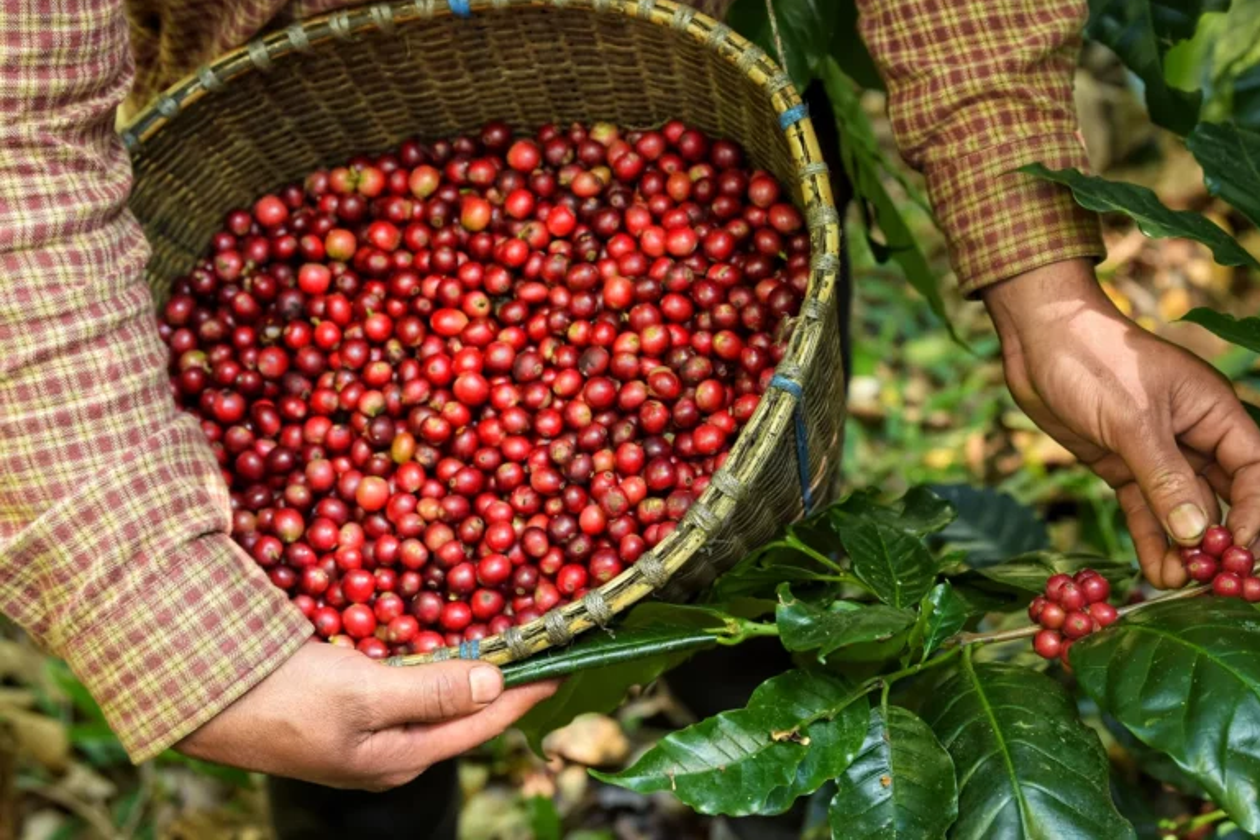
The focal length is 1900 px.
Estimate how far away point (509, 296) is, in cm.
97.8
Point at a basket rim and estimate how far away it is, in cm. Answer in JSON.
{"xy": [804, 325], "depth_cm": 79.1}
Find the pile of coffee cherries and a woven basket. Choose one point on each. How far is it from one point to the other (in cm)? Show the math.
Pile of coffee cherries: at (481, 368), depth ≈ 95.2 cm
Woven basket: at (522, 91), depth ≈ 97.1 cm
Difference across the image ≈ 14.3 cm
Depth difference = 97.1 - 95.2 = 1.9 cm
Total distance = √(difference across the image² + depth difference²) = √(14.3² + 1.9²) = 14.4 cm
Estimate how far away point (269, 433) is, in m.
0.963
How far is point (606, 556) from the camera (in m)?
0.855
